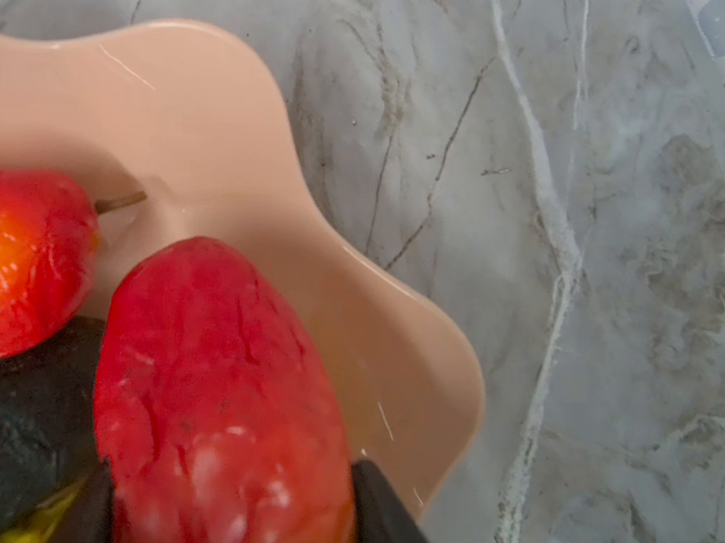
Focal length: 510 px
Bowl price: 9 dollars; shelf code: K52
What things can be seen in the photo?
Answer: A bowl with a wavy rim holds red, dark and yellow fruit-like items on a marbled surface, with dark gripper parts at the bottom edge.
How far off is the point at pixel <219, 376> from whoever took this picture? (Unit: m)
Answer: 0.083 metres
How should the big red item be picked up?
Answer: Grip it gently by its sides.
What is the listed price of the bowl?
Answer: 9 dollars
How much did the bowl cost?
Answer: Can't tell from the photo.
